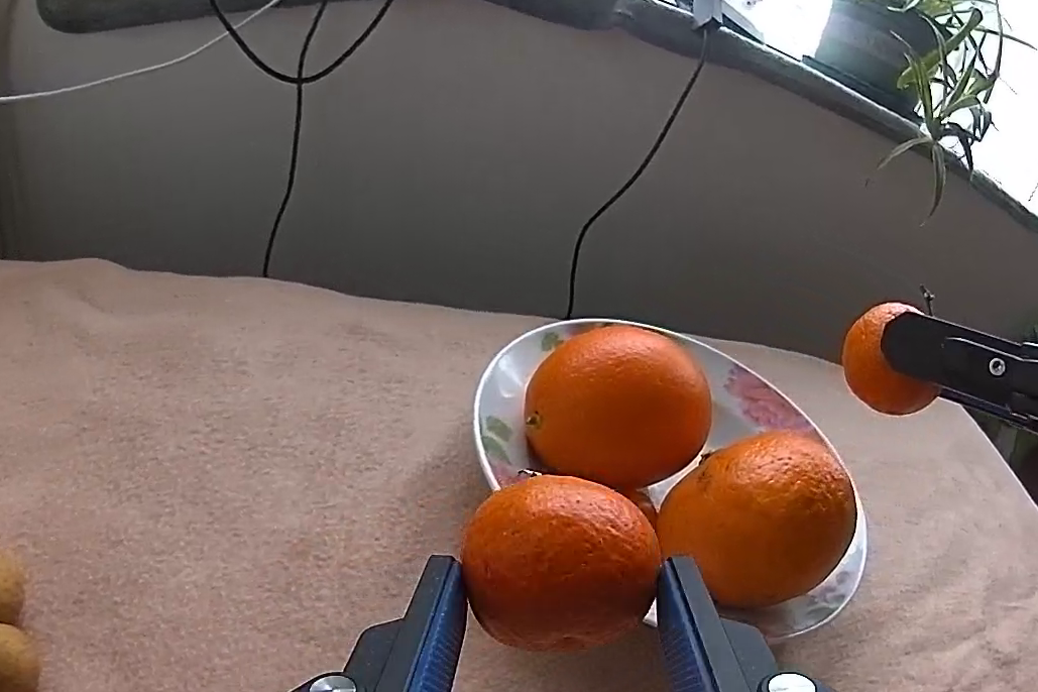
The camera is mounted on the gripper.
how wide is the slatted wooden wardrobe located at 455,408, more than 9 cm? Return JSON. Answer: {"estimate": null}
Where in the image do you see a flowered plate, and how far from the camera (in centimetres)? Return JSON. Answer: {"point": [502, 398], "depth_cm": 24.9}
